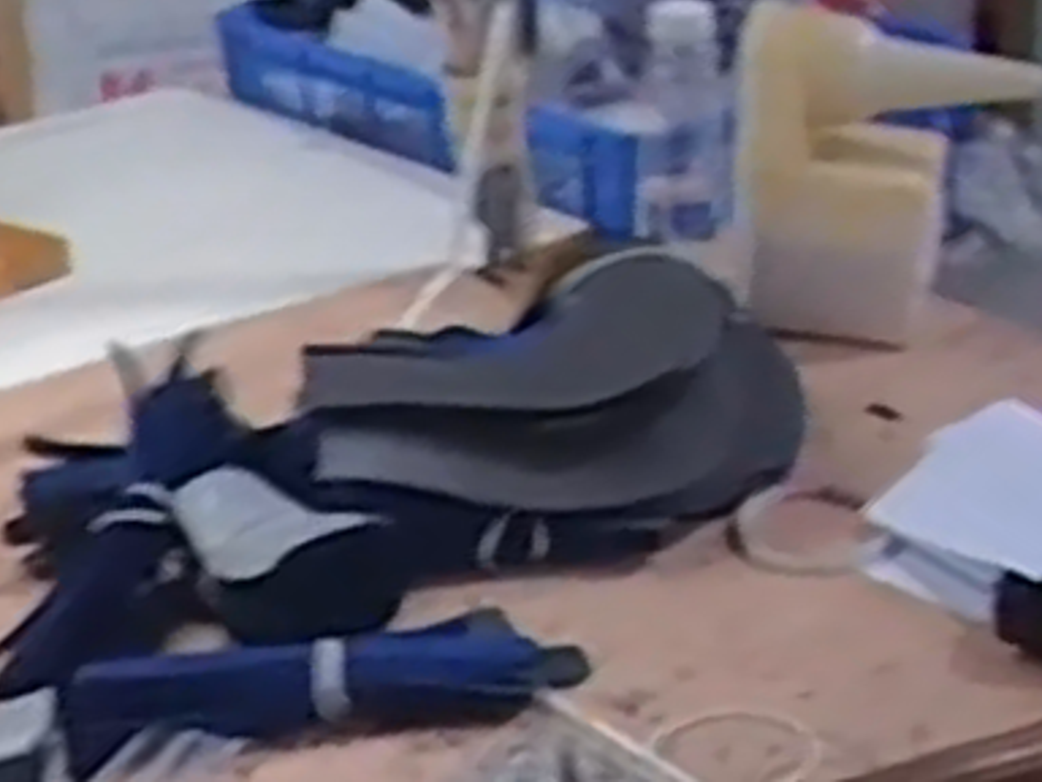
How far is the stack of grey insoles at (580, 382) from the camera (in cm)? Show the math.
Endpoints: (297, 398), (804, 398)
True size: about 27.5 cm
Size in pixels = 804 - 297 = 507 px
Focal length: about 1840 px
Distance from the camera = focal length * true size / size in pixels = 1840 * 27.5 / 507 = 99.8 cm
